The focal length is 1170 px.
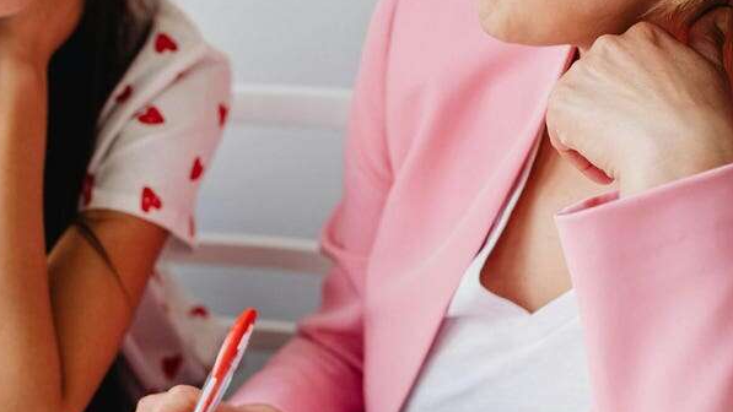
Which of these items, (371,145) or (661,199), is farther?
(371,145)

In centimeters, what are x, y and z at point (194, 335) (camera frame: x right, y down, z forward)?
(-20, 15, 137)

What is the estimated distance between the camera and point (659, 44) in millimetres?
822

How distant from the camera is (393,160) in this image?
113cm

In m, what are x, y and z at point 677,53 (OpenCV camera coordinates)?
(0.21, -0.10, 0.81)

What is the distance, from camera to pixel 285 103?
1.41 metres

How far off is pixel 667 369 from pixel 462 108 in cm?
40

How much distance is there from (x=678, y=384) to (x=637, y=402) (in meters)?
0.03

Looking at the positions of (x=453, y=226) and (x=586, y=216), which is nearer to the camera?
(x=586, y=216)

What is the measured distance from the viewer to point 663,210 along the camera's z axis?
729 millimetres

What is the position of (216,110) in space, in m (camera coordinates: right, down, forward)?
(-0.16, -0.10, 1.22)

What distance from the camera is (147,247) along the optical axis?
3.72ft

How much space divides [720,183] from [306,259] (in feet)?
2.60

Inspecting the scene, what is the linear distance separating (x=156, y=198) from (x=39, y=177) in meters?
0.12

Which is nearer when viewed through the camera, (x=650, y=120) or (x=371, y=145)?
(x=650, y=120)

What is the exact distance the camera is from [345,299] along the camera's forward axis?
1.20m

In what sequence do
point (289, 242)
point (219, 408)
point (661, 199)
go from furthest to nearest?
1. point (289, 242)
2. point (219, 408)
3. point (661, 199)

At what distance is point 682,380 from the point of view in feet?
2.41

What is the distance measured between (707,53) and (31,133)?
609 millimetres

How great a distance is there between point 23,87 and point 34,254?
0.17 m

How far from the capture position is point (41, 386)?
0.97 metres

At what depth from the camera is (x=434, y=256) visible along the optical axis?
3.44 feet

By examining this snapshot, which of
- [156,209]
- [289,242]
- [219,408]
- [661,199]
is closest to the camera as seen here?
[661,199]
